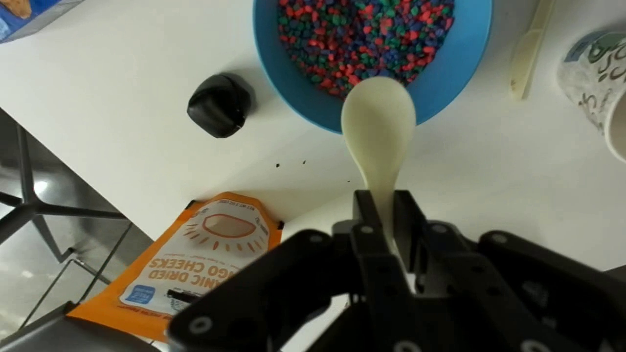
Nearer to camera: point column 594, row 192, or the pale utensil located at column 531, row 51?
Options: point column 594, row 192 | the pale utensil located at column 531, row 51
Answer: the pale utensil located at column 531, row 51
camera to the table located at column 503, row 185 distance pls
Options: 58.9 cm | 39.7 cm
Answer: 39.7 cm
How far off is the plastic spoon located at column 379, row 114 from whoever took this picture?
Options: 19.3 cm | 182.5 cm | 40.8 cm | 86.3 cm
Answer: 19.3 cm
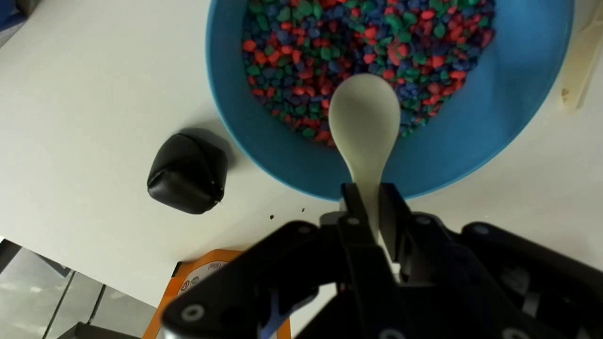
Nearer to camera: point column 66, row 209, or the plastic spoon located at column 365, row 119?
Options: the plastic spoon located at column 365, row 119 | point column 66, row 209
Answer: the plastic spoon located at column 365, row 119
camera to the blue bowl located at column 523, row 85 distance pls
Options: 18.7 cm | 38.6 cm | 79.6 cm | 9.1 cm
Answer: 18.7 cm
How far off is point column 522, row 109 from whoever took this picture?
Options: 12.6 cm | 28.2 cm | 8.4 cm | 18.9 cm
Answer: 18.9 cm
